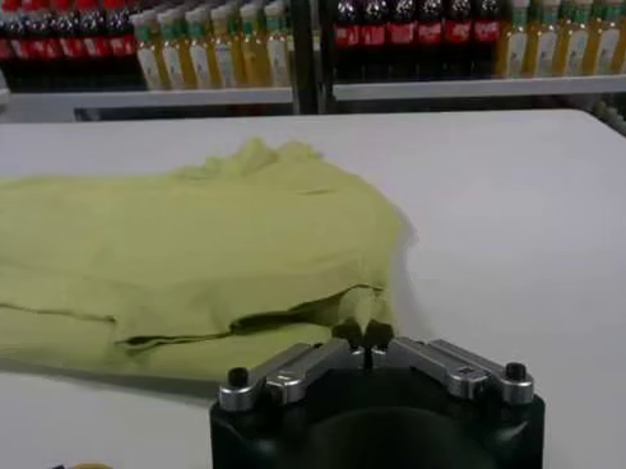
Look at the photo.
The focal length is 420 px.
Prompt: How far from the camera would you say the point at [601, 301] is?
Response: Maybe 11.2 inches.

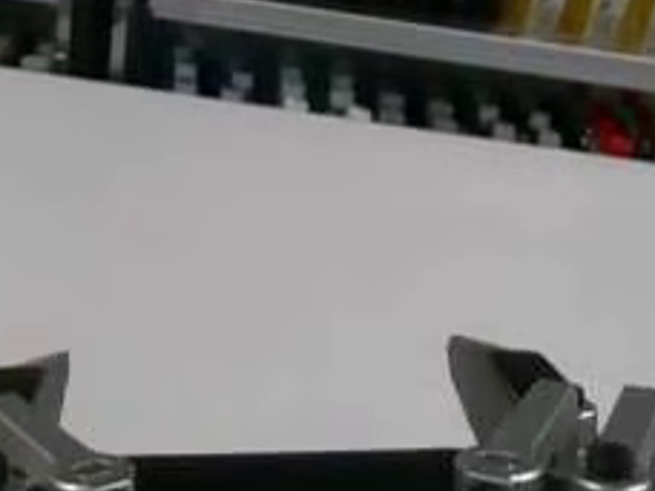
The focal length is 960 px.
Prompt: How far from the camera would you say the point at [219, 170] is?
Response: Maybe 22.4 inches.

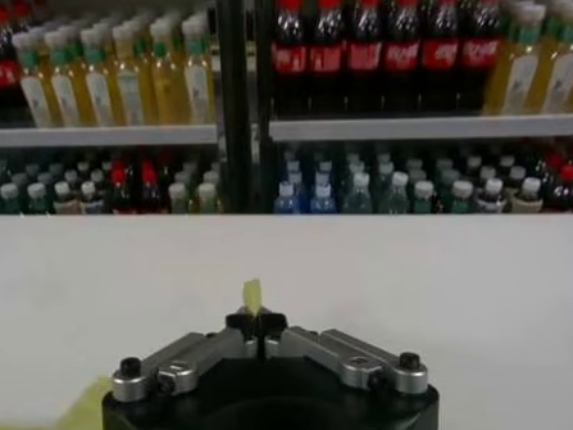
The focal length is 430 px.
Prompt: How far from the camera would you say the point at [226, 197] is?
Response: Maybe 38.8 inches.

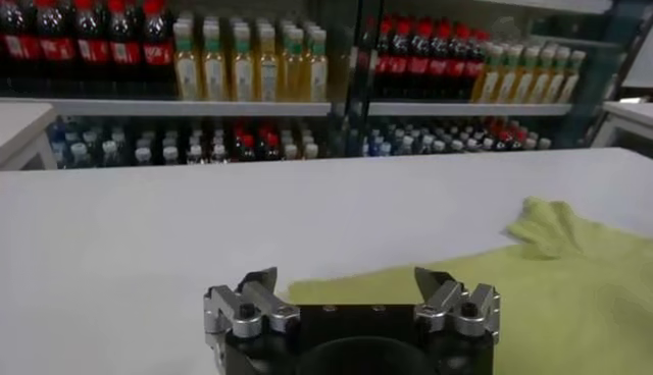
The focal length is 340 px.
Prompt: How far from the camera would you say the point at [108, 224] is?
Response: Maybe 14.1 inches.

